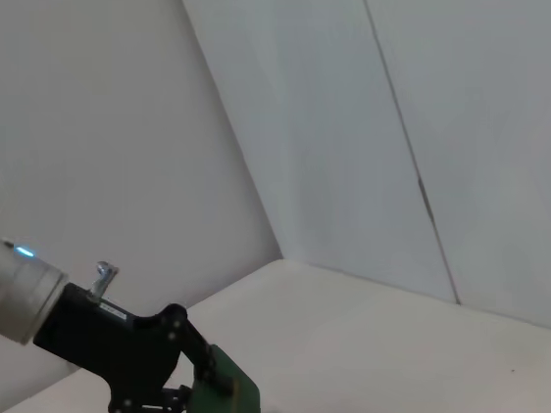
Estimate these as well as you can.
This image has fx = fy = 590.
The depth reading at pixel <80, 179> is 86.5 cm.
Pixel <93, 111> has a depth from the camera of 86.4 cm.
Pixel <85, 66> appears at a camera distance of 85.1 cm.
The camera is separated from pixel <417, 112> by 58.0 cm.
